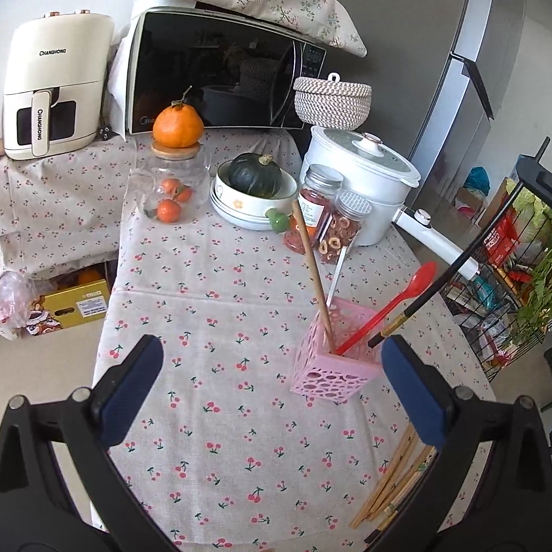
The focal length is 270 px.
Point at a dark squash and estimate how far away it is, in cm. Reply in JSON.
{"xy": [252, 174], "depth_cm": 42.8}
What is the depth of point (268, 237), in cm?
47.0
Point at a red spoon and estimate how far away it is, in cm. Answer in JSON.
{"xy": [425, 274], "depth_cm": 23.1}
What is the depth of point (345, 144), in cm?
44.1
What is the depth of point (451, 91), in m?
0.443
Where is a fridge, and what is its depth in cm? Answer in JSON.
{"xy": [460, 86], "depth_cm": 41.5}
